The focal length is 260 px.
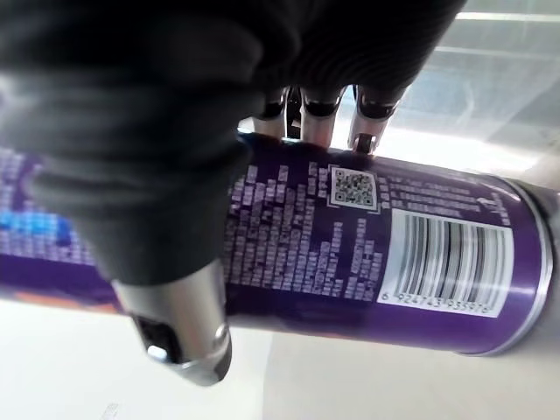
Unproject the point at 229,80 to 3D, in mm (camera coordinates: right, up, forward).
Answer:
(-7, 24, 45)

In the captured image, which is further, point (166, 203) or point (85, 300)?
point (85, 300)

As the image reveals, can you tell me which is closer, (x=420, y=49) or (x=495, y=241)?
(x=420, y=49)

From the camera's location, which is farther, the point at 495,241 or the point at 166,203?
the point at 495,241

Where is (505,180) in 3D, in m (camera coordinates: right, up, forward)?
(0.105, 0.018, 0.118)

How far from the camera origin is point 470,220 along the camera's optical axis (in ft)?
0.330

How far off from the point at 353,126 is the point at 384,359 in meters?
0.167

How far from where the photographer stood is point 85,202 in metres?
0.048

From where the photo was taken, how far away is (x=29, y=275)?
8.5 cm

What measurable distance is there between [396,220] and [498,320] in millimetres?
58

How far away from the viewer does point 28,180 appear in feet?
0.268

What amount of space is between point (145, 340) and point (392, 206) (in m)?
0.090

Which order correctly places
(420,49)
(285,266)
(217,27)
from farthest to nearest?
(285,266) → (420,49) → (217,27)

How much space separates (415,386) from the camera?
163 millimetres

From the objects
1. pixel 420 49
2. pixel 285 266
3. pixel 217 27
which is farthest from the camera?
pixel 285 266

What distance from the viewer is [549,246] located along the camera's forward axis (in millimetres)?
102

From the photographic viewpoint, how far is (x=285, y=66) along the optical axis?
0.199ft

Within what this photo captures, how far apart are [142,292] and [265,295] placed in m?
0.042

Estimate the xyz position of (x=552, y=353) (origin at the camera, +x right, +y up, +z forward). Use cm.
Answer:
(11.0, -5.3, 10.1)

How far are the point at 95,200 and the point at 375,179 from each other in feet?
0.295

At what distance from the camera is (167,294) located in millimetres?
62

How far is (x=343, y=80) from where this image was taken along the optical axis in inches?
2.73
